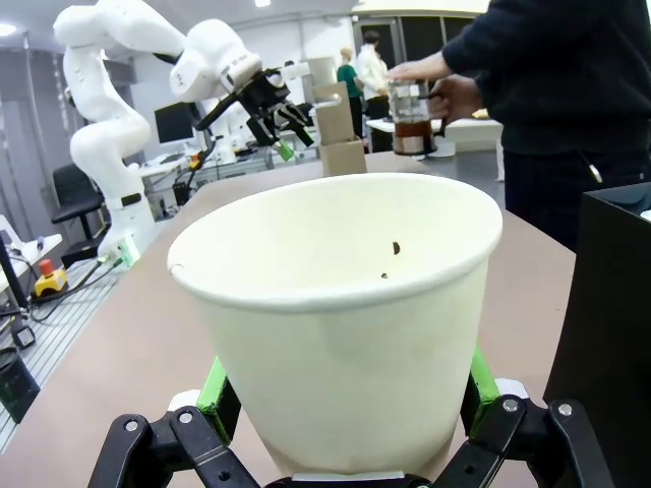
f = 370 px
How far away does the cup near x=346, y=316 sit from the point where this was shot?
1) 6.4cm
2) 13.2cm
1
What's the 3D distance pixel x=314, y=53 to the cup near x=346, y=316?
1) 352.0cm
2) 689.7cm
2
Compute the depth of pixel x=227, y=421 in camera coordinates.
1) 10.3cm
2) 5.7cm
1
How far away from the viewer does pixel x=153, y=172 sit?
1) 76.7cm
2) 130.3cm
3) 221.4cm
3
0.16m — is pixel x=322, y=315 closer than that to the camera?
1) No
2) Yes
2
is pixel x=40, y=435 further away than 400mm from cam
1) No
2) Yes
1
